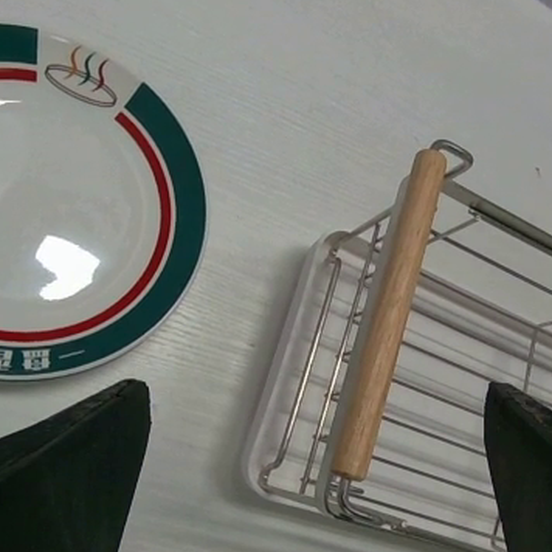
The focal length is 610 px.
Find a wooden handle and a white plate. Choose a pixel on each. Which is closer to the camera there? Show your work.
Wooden handle: pixel (380, 335), depth ≈ 24.1 cm
White plate: pixel (31, 197), depth ≈ 34.8 cm
Comparison: 24.1 < 34.8
Answer: wooden handle
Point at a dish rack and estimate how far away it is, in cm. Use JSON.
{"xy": [445, 296], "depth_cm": 46.6}
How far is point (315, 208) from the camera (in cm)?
43.7
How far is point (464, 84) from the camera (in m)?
0.513
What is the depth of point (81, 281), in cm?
35.0
